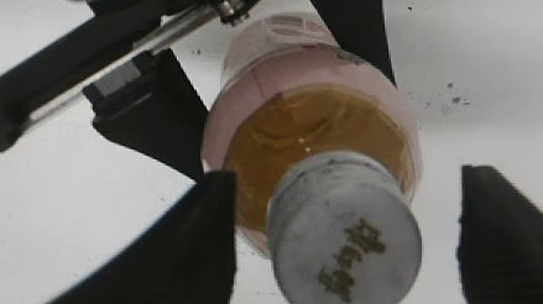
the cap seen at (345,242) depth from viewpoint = 106 mm
